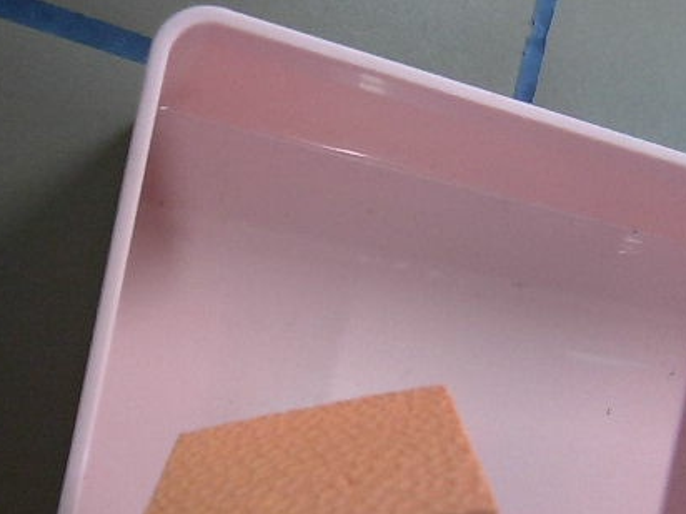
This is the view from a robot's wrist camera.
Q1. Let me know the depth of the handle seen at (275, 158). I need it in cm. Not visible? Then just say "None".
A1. None

